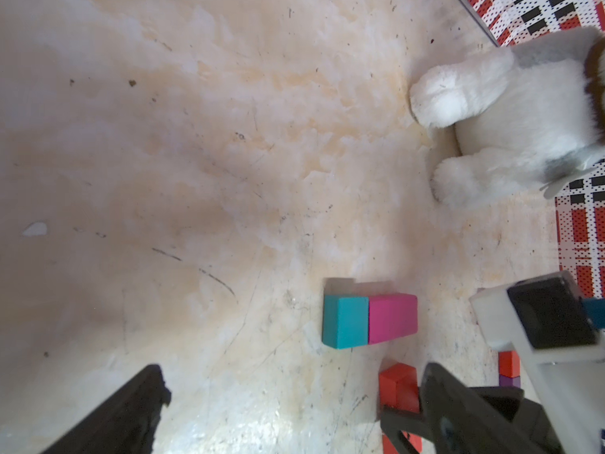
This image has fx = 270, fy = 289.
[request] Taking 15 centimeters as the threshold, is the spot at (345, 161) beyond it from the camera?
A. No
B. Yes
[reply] B
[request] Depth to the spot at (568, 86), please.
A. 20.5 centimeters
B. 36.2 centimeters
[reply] A
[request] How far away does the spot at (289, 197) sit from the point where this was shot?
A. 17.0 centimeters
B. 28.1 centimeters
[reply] A
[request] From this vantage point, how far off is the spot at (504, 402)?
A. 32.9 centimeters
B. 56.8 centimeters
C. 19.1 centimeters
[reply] C
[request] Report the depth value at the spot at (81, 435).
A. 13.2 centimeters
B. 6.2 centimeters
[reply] B
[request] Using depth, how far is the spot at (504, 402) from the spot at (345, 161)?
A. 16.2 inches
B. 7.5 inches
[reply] B
